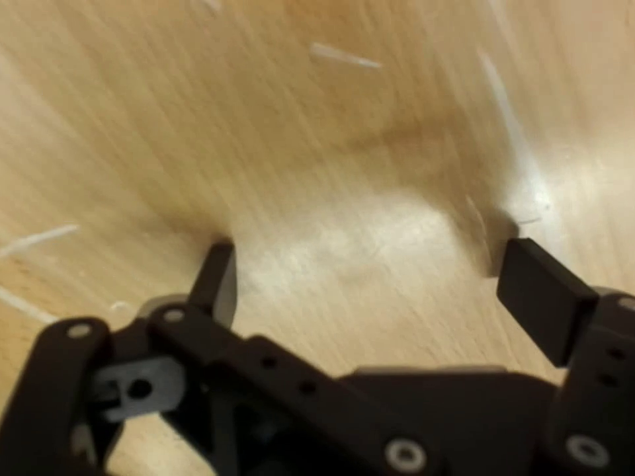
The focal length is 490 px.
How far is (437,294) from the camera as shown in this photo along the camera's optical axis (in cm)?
16.6

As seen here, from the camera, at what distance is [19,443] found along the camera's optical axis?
0.072 metres

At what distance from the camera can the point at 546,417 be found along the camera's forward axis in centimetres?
7.8

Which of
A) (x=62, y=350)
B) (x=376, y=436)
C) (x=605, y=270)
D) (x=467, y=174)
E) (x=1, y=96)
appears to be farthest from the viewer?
(x=605, y=270)

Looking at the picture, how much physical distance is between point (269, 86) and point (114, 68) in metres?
0.038

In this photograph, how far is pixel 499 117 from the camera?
13.6 cm

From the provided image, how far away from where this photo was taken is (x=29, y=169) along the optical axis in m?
0.126

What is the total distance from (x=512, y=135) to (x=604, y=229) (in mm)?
49

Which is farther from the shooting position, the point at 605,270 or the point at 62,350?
the point at 605,270

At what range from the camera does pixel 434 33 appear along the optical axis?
0.123m

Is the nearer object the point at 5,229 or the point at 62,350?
the point at 62,350

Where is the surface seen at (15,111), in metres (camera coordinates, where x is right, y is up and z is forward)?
(-0.076, 0.032, 0.119)

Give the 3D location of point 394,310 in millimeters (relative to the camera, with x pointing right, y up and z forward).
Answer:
(26, -25, 168)

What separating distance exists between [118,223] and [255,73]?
59mm

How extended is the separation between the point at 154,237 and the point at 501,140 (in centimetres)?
10.3

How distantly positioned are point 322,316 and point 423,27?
93 mm

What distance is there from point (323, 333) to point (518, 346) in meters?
0.073

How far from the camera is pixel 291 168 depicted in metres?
0.137

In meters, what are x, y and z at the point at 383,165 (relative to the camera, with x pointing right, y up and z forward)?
(0.019, 0.021, 0.139)

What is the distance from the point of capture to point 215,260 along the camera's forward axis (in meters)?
0.137

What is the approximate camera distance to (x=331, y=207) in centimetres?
14.4

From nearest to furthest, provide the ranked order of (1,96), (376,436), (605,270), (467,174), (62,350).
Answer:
(376,436)
(62,350)
(1,96)
(467,174)
(605,270)
